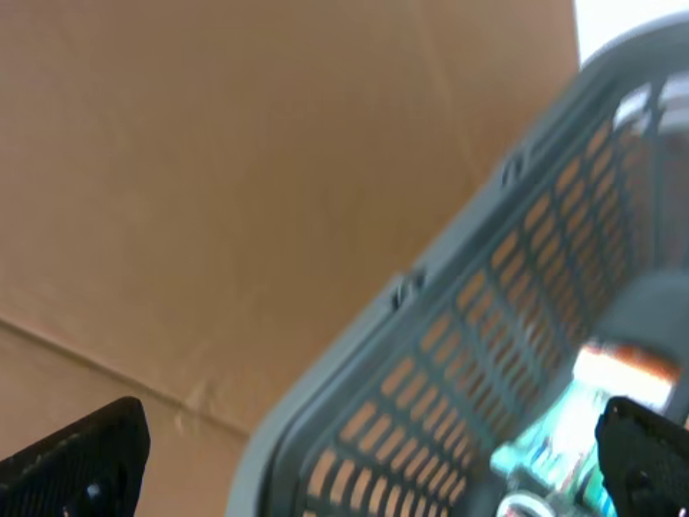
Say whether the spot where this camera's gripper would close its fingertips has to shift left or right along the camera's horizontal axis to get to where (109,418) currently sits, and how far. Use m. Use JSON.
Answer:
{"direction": "left", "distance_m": 0.046}

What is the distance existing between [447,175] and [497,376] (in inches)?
9.11

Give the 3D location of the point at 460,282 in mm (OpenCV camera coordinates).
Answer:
(72, 15, 287)

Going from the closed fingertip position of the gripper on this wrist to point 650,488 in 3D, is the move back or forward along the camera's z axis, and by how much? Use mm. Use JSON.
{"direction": "back", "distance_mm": 18}

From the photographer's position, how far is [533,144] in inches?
11.31

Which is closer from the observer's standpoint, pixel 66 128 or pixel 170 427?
pixel 66 128

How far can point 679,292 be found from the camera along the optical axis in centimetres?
43.1

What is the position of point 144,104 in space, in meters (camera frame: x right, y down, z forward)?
(-0.129, -0.099, 0.306)

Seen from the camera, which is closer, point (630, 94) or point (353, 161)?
point (630, 94)

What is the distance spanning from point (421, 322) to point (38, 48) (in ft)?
0.871

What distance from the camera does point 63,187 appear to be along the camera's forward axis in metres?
0.295

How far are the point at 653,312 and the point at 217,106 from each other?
1.414 feet

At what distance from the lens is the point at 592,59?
313mm

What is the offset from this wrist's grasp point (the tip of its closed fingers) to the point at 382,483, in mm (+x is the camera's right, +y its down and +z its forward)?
(23, 123, 228)

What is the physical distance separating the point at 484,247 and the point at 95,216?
0.253 m

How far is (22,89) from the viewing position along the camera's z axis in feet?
0.872

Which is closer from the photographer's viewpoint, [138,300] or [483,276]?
[483,276]

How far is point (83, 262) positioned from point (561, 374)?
0.406 meters

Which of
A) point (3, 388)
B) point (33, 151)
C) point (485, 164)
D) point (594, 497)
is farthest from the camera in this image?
point (485, 164)

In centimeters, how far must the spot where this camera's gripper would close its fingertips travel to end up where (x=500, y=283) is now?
24.4

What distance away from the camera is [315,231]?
0.427 meters

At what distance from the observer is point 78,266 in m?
0.318

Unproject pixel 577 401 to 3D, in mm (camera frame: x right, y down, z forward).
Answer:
(200, 123, 388)

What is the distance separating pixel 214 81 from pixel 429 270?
0.650 ft

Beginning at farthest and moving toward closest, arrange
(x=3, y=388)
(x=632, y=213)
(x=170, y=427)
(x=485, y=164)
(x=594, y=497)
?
(x=485, y=164), (x=170, y=427), (x=632, y=213), (x=594, y=497), (x=3, y=388)

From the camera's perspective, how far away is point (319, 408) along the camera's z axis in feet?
0.851

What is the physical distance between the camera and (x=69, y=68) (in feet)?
0.903
